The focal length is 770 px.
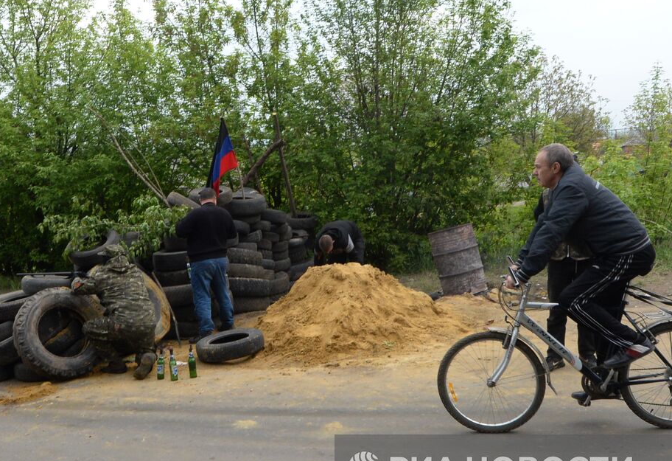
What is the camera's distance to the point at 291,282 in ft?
45.1

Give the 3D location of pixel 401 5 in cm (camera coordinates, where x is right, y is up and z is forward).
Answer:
(129, 443, 1537)

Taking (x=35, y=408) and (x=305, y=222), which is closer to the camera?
(x=35, y=408)

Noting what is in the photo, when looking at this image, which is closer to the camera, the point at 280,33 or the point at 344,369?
the point at 344,369

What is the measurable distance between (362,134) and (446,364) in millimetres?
10408

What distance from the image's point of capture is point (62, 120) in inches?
668

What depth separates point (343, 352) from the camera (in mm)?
8890

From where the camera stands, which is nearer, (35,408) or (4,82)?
(35,408)

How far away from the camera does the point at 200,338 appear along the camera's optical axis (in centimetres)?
1019

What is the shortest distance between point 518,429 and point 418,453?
92 centimetres

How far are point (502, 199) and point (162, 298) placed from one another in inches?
331

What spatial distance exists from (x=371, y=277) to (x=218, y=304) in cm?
213

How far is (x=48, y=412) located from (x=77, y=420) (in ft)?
1.83

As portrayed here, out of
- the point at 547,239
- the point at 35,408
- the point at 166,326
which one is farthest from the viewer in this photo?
the point at 166,326

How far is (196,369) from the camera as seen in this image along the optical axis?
28.6 ft

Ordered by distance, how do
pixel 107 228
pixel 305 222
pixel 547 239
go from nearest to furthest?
pixel 547 239, pixel 107 228, pixel 305 222

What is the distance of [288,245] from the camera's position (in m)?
13.8

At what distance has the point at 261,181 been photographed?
54.2ft

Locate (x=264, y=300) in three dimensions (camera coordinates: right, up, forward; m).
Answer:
(-1.13, -1.10, 12.12)

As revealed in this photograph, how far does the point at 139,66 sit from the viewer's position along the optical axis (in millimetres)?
15845

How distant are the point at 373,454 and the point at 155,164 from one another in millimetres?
11557

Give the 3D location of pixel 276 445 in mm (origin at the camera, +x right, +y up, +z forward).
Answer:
(-454, -1643, 5900)

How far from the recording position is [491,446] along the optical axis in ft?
18.1
